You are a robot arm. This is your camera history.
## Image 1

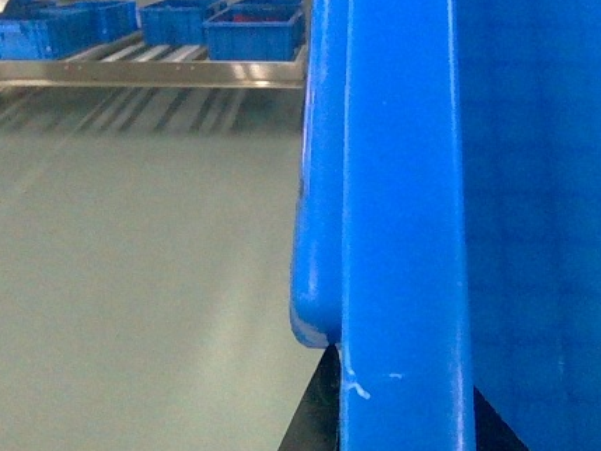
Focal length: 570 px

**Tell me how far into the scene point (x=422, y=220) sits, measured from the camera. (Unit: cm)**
Roughly 6.8 centimetres.

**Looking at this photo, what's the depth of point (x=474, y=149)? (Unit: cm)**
Roughly 24.5 centimetres.

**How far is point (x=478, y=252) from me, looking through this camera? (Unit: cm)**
Roughly 23.0 centimetres.

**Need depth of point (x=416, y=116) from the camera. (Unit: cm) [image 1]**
Roughly 7.2 centimetres.

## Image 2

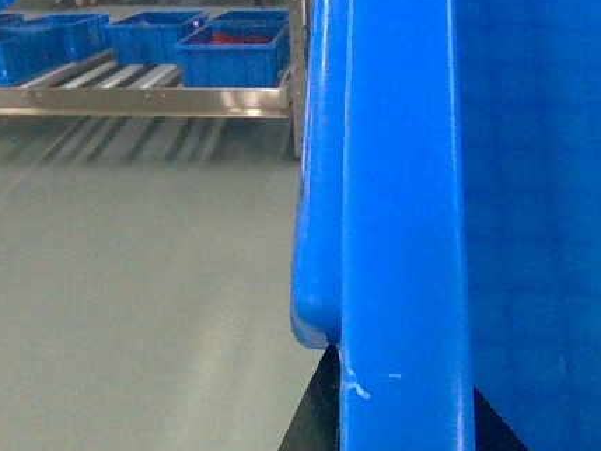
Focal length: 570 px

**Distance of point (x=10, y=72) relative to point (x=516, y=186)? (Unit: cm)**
Roughly 222.8 centimetres.

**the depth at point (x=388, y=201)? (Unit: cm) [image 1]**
Roughly 6.9 centimetres.

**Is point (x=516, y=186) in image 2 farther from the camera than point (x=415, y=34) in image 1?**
Yes.

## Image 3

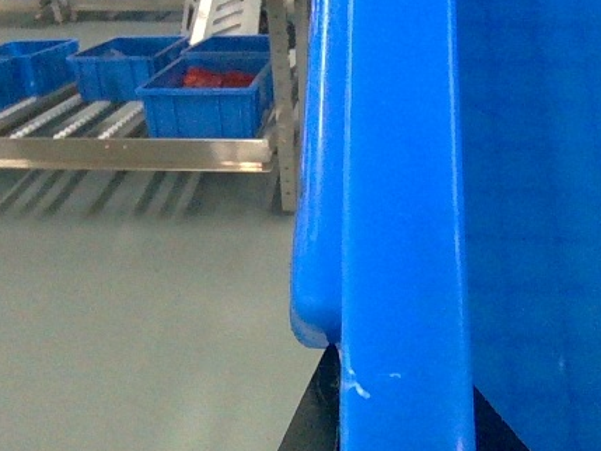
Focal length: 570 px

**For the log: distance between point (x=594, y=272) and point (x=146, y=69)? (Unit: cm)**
Roughly 215.1 centimetres.

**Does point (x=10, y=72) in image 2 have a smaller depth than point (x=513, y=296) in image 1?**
No.

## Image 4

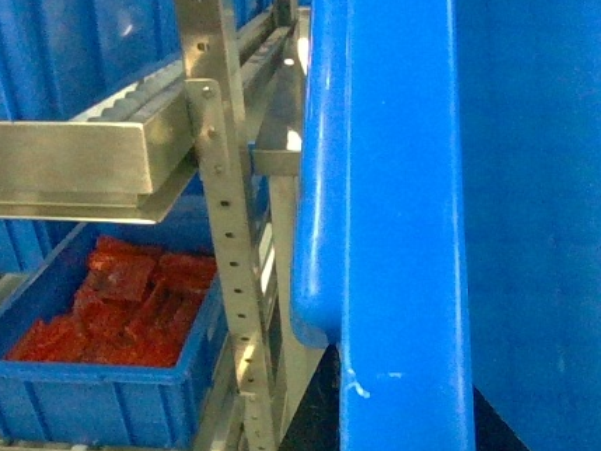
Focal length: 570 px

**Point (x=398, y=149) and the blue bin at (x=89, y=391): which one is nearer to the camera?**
Point (x=398, y=149).

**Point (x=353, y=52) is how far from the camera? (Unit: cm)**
Roughly 7.5 centimetres.

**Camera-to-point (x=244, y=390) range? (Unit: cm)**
Roughly 94.9 centimetres.

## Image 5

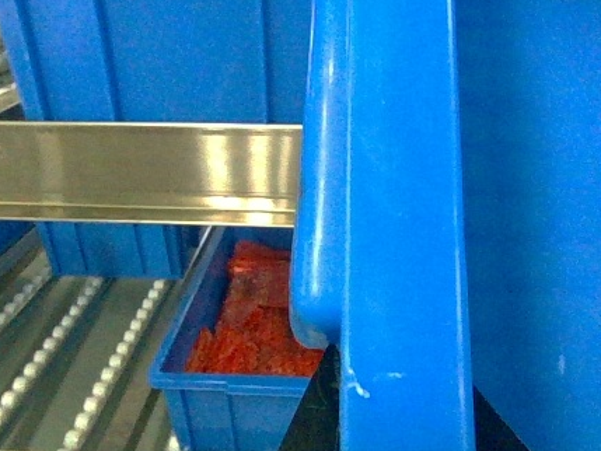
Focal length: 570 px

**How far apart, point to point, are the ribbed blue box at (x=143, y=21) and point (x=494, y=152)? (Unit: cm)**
Roughly 34.4 centimetres.

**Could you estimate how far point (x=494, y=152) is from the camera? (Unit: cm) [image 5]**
Roughly 23.3 centimetres.

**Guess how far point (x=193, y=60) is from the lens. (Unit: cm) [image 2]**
Roughly 190.6 centimetres.

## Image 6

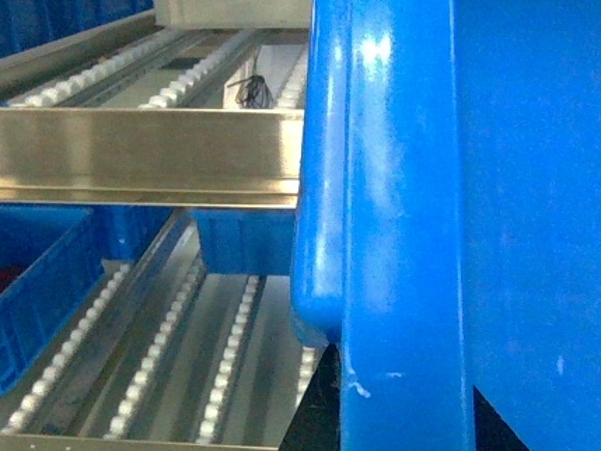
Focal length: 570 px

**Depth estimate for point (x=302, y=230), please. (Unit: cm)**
Roughly 7.5 centimetres.

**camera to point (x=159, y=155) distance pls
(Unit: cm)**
Roughly 53.9 centimetres.

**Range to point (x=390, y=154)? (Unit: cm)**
Roughly 7.2 centimetres.

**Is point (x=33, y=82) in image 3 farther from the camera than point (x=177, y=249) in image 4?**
Yes.

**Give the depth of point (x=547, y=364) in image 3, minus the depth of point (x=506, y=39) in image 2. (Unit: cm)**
-4.4 centimetres.

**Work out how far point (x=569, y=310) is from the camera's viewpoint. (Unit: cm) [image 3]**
Roughly 21.7 centimetres.

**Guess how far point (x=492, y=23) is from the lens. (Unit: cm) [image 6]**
Roughly 24.9 centimetres.

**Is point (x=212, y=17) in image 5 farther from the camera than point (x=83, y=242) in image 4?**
No.

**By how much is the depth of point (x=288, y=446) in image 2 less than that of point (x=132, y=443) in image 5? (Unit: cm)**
83.2 centimetres.

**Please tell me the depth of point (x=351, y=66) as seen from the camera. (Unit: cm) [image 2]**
Roughly 7.6 centimetres.

